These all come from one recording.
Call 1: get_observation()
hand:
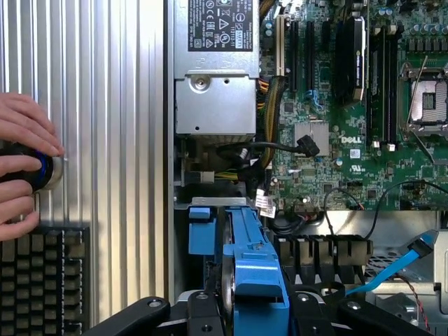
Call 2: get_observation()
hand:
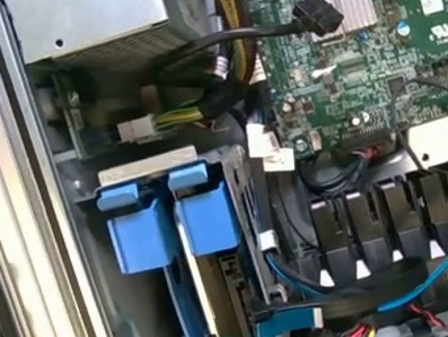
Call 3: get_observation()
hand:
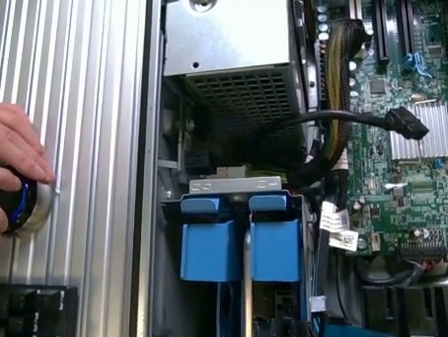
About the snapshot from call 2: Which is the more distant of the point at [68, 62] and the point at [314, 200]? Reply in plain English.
Out of the point at [68, 62] and the point at [314, 200], the one further from the camera is the point at [314, 200].
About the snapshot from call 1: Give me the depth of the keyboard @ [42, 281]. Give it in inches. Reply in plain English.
The estimated depth of the keyboard @ [42, 281] from the camera is 13.9in.
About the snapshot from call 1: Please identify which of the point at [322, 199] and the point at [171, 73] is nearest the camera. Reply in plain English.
Between the point at [322, 199] and the point at [171, 73], the lens is nearest to the point at [171, 73].
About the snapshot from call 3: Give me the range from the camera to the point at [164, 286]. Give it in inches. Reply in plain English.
The point at [164, 286] is at a depth of 7.5in.
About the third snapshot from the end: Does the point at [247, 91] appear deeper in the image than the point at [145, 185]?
no
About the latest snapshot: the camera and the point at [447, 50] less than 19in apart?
yes
